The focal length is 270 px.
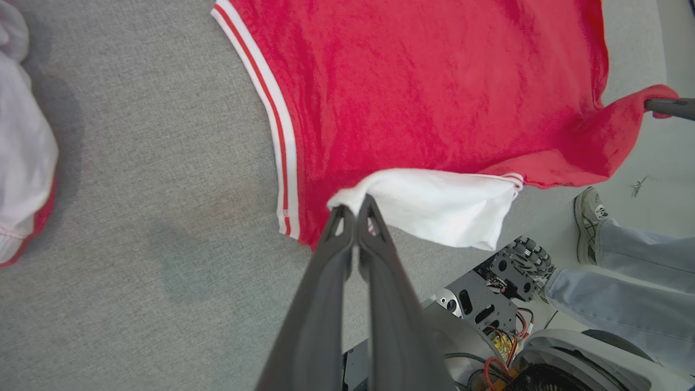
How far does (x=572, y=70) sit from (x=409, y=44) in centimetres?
22.3

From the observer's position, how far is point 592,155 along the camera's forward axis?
0.257 metres

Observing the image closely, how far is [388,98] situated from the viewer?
0.221 meters

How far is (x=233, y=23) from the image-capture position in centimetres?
17.8

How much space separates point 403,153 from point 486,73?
4.90 inches

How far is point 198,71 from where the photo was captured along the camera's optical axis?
176mm

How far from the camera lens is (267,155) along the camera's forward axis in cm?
19.4

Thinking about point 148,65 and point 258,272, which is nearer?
point 148,65

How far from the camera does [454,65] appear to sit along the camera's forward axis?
24.3 cm

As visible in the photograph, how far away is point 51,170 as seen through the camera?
0.134 metres

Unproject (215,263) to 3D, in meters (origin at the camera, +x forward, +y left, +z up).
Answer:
(0.191, 0.095, -0.056)

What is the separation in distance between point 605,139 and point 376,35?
248 millimetres

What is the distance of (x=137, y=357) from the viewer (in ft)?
0.590

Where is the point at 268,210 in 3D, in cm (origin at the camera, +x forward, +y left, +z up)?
(19.9, 5.9, -1.8)

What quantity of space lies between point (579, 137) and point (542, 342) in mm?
292

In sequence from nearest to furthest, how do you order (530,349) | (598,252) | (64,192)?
(64,192) < (530,349) < (598,252)

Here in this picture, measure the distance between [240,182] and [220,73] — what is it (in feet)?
0.250

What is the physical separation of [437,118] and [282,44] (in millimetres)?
145

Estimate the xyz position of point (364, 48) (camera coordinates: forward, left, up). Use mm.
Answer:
(210, -14, 110)

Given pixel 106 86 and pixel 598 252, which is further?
pixel 598 252

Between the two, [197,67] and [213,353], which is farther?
[213,353]

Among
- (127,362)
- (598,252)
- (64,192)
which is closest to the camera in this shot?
(64,192)

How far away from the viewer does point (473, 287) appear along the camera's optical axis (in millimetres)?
612
